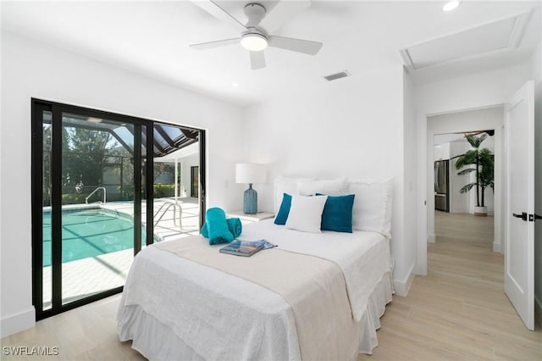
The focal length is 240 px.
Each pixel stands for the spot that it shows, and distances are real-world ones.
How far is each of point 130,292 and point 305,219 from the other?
159 cm

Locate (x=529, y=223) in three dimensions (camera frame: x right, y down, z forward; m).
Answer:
(2.14, 0.35, 2.00)

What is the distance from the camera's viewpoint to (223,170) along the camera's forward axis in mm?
3932

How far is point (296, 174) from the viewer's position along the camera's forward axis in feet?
11.7

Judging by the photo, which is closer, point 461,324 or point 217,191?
point 461,324

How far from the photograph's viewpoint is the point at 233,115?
4.09 metres

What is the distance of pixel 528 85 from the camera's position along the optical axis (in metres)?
2.00

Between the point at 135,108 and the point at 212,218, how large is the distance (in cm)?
174

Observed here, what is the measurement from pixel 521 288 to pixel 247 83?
356 centimetres

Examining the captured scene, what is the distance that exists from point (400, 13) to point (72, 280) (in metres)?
3.86

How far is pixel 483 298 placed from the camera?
2.55 meters

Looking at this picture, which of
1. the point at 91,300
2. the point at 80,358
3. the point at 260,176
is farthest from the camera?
the point at 260,176

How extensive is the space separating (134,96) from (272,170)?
2093 millimetres

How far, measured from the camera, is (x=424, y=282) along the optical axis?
297 centimetres

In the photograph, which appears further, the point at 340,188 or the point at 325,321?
the point at 340,188

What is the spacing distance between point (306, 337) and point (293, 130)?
287 centimetres

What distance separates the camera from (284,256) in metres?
1.72

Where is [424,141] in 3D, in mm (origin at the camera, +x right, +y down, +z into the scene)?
(2044, -524, 3223)

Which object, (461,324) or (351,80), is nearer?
(461,324)

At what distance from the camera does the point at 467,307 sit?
2396 mm

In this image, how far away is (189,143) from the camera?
369 cm

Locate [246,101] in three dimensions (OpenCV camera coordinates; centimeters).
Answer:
(-41, -129, 394)

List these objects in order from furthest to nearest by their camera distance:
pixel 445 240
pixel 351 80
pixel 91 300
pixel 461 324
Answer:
pixel 445 240 → pixel 351 80 → pixel 91 300 → pixel 461 324
